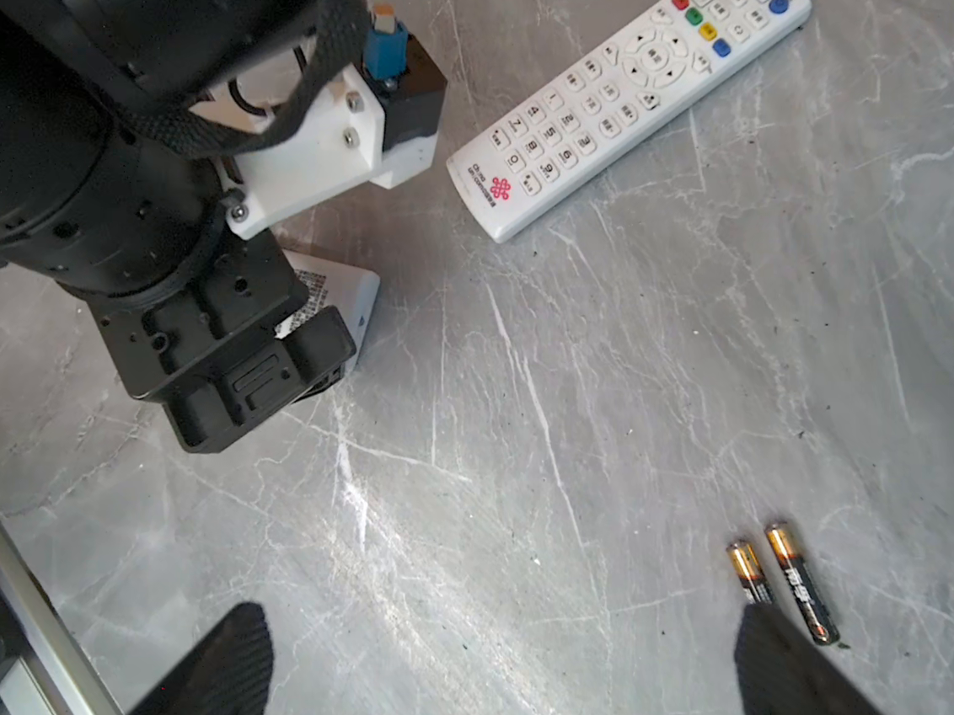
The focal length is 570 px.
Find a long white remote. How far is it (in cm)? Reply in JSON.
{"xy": [730, 13], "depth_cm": 26.9}
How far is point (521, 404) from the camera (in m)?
0.275
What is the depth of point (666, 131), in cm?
28.4
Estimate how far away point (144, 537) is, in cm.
30.9
